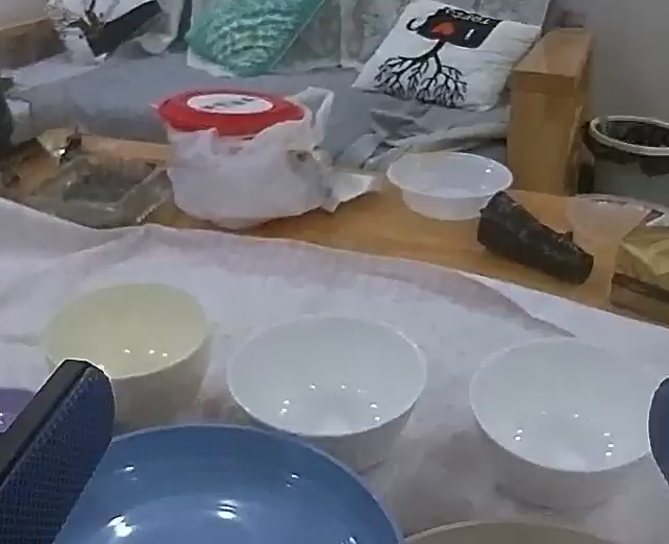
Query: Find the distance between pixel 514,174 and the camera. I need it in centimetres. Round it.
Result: The depth of pixel 514,174 is 120 cm.
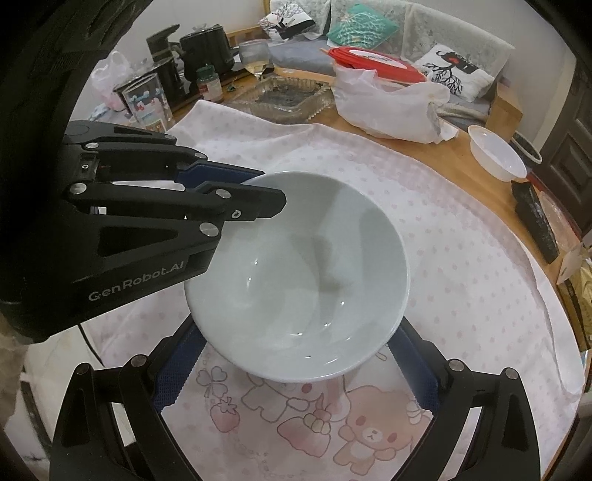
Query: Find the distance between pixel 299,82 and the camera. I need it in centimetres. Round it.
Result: The depth of pixel 299,82 is 36 cm.
